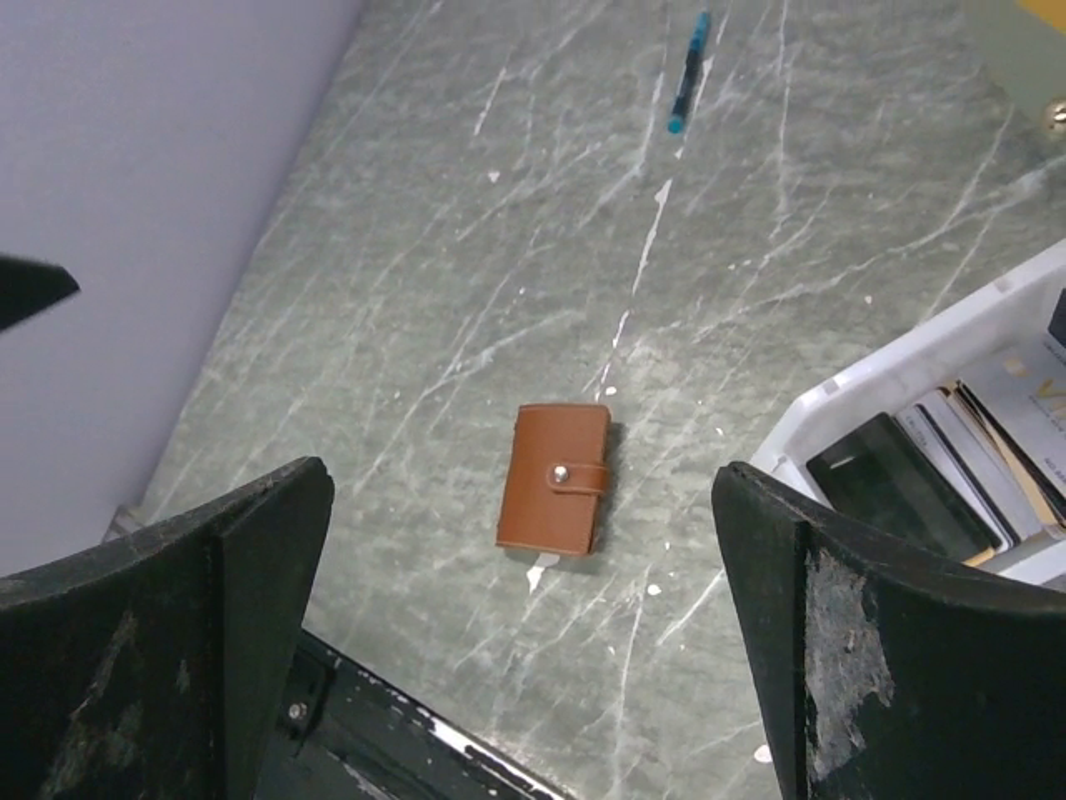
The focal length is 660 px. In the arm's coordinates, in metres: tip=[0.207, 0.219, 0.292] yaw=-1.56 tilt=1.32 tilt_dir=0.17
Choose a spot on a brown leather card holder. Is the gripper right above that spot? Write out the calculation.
Brown leather card holder: at (557, 475)
Spot straight below the gripper: (786, 590)
Error right in the image ≈ -0.135 m
Error up in the image ≈ 0.079 m
Image right, in the arm's axes = (cos(yaw), sin(yaw)) = (cos(-1.56), sin(-1.56)) = (0.011, -1.000)
Image up, in the arm's axes = (-sin(yaw), cos(yaw)) = (1.000, 0.011)
Move = error right × image right + error up × image up = -0.135 × (0.011, -1.000) + 0.079 × (1.000, 0.011) = (0.078, 0.136) m
Target = tip + move = (0.207, 0.219) + (0.078, 0.136) = (0.285, 0.355) m
Length of the move = √(0.078² + 0.136²) = 0.157 m
Lined up (within 0.02 m)? 0.157 ≥ 0.02, so no
